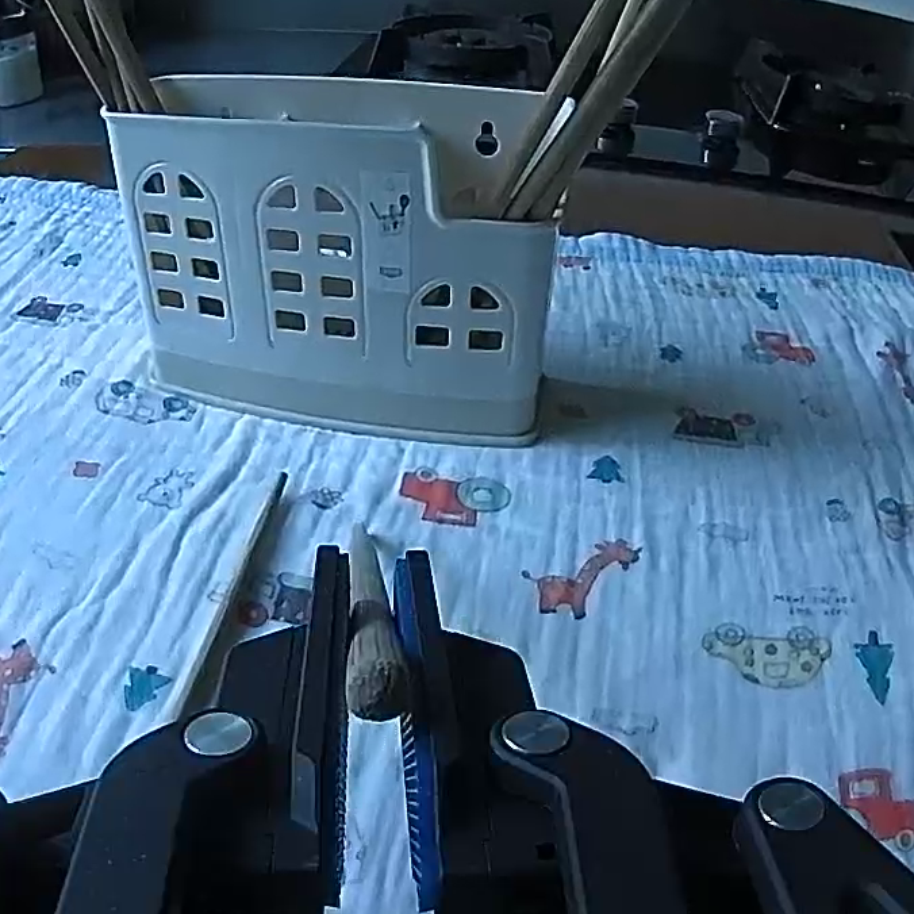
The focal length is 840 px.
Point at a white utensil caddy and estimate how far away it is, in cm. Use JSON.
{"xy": [313, 260], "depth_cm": 33.6}
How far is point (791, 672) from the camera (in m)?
0.25
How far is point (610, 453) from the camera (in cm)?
35.9
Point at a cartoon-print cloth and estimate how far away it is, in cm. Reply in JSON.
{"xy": [779, 541], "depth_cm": 30.8}
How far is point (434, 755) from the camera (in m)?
0.08
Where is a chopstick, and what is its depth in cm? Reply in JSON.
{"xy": [629, 58], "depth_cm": 22.9}
